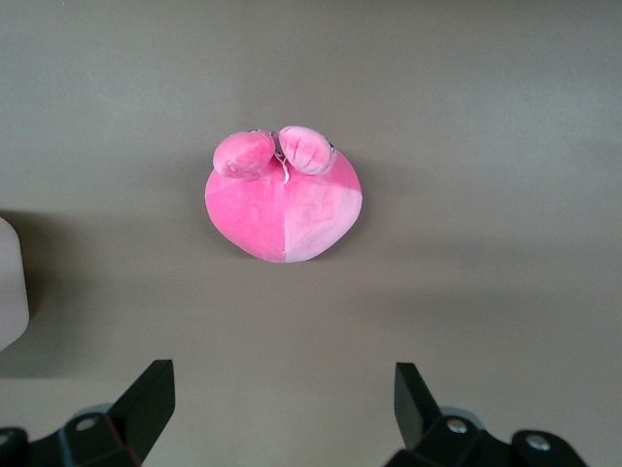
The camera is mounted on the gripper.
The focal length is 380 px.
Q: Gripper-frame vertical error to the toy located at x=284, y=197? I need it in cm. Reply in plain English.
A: Estimate: 7.2cm up.
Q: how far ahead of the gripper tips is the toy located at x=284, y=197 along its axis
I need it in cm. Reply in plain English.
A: 22.1cm more.
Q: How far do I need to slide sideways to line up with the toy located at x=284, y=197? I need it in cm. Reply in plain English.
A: For the toy located at x=284, y=197: 1.6cm to the left.
